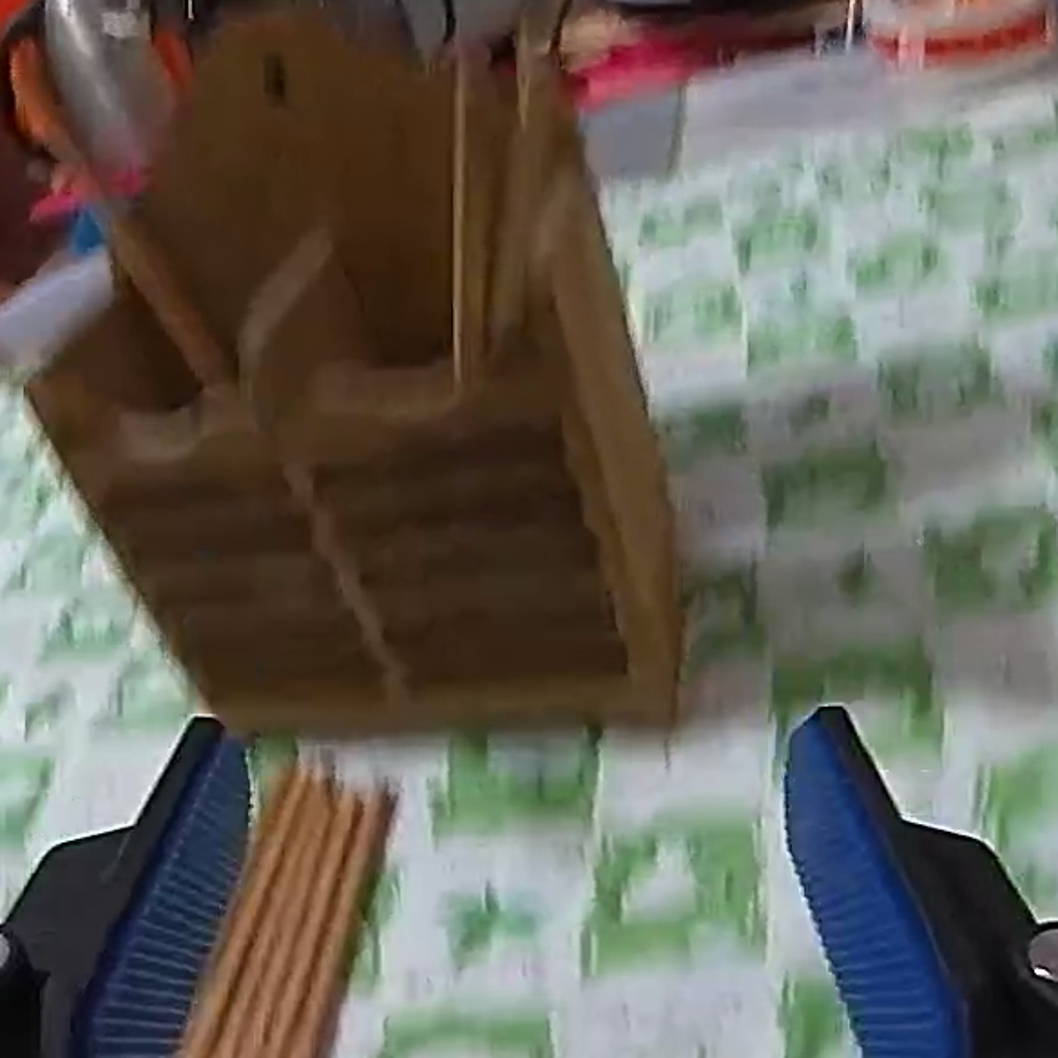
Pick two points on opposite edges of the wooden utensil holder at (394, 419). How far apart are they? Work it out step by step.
True size ≈ 20.0 cm
Edge pixels: (240, 10), (421, 732)
Apparent size = √((421 - 240)² + (732 - 10)²) = 744 px
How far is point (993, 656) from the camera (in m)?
0.269
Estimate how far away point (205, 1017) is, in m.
0.245
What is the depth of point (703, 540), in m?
0.346
